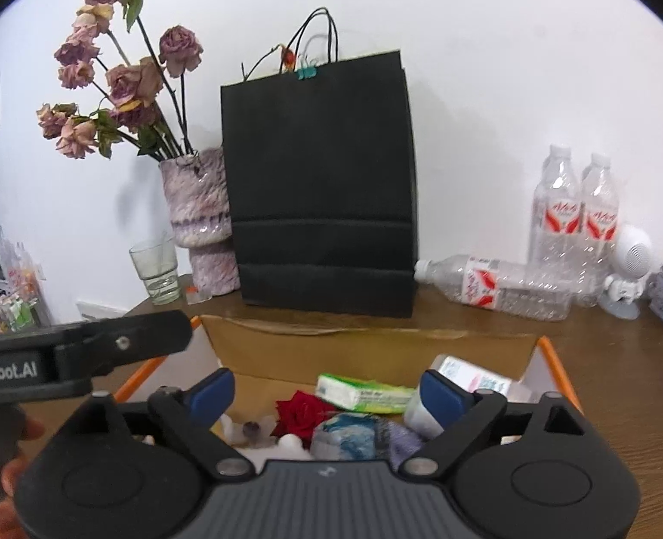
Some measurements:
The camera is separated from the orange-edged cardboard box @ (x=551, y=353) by twenty centimetres.
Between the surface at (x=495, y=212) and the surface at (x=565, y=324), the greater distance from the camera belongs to the surface at (x=495, y=212).
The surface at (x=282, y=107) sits thirty-seven centimetres from the camera.
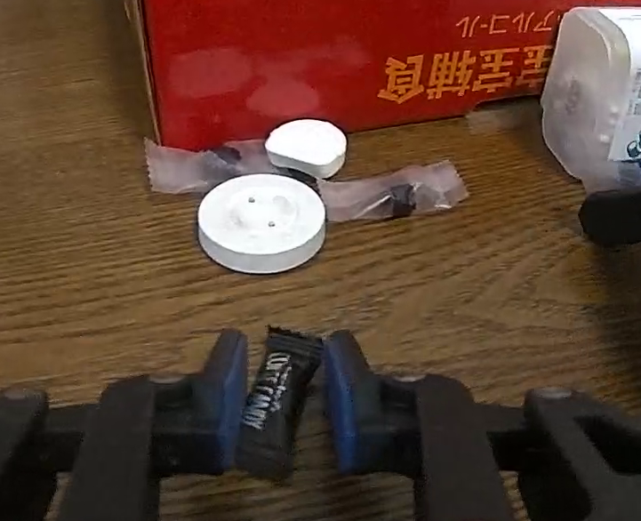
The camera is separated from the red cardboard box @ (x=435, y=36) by twenty-five centimetres.
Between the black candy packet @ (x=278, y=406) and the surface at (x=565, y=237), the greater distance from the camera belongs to the surface at (x=565, y=237).
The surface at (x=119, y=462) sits eight centimetres from the camera.
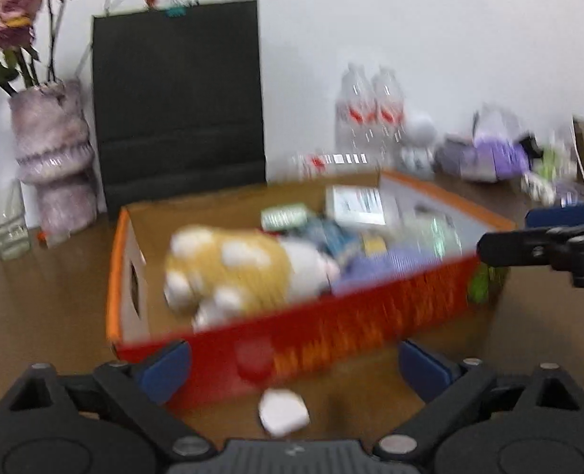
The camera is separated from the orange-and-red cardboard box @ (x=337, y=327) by twenty-two centimetres.
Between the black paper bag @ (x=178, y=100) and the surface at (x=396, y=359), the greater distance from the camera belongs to the black paper bag @ (x=178, y=100).
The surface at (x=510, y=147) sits sixty-five centimetres from the camera.
